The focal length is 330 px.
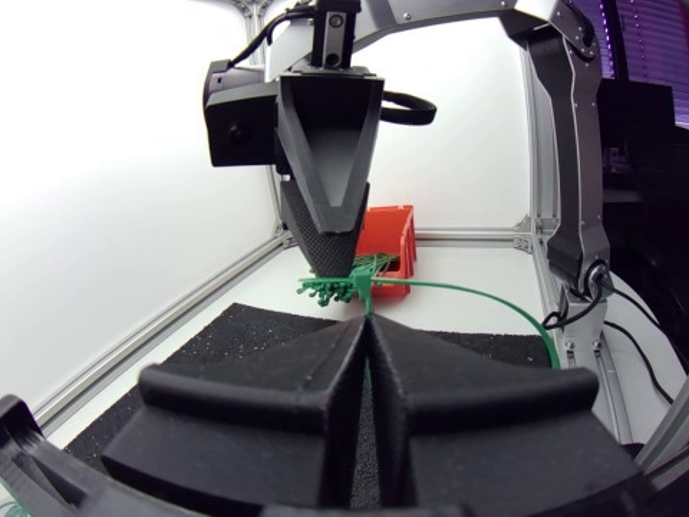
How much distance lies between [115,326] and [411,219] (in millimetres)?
654

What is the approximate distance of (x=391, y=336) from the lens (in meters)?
0.079

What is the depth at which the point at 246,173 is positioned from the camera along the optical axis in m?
0.856

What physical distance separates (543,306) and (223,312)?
60.6 cm

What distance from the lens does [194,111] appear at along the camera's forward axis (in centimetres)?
66.5

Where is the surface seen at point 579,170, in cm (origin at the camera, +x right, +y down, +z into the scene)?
(25.7, -9.3, 28.0)

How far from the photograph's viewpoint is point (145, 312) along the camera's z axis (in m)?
0.589

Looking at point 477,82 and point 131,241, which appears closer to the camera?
point 131,241

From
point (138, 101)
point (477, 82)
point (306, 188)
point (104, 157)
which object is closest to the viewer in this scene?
point (306, 188)

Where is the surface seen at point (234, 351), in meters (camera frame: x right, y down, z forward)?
(-0.183, 0.155, 0.507)

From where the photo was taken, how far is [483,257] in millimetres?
700

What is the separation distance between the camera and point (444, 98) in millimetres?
670

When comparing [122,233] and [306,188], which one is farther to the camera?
[122,233]

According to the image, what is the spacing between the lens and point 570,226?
316mm

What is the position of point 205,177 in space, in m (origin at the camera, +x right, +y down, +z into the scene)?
(-0.341, -0.192, 0.728)

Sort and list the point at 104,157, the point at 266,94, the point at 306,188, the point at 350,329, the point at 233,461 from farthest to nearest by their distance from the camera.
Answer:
the point at 104,157 > the point at 266,94 > the point at 306,188 > the point at 350,329 > the point at 233,461

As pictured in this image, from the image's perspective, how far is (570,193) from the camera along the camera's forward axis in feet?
0.994

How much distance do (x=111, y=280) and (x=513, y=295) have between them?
0.762 m

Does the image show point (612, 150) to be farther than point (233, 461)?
Yes

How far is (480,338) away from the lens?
439mm

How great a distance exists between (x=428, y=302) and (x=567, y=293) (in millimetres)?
265

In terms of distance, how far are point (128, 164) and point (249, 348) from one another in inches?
17.05

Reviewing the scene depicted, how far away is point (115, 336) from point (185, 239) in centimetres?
27.9
